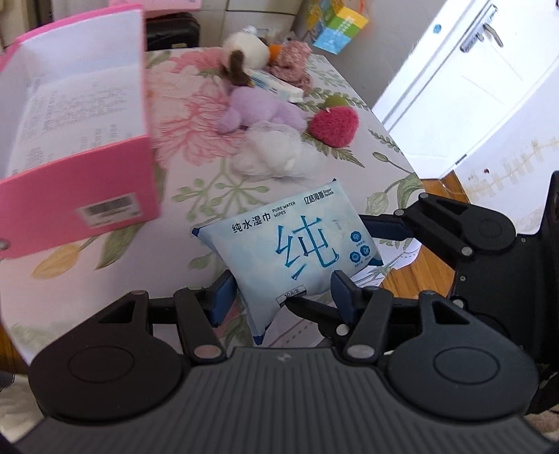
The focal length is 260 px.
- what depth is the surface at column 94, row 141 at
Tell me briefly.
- Approximately 230 mm.
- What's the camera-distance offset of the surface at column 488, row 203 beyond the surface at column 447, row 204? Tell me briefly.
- Roughly 1036 mm farther from the camera.
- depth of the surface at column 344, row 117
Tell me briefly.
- The depth is 305 mm.
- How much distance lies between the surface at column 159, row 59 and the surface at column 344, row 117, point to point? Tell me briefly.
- 308 mm or so.
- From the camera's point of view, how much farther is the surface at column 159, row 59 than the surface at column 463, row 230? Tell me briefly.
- I'd say 188 mm.
